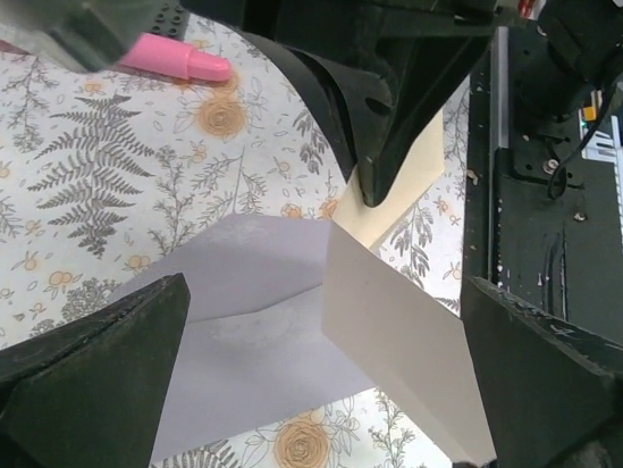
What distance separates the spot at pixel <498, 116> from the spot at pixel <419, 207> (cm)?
Around 13.7 centimetres.
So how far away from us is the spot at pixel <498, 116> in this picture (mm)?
Around 479 millimetres.
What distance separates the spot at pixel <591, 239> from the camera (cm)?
Around 43.4 centimetres.
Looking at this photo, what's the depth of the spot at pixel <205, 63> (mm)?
Around 445 millimetres.
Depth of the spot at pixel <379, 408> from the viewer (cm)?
Around 37.1 centimetres.
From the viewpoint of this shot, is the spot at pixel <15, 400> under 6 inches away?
Yes.
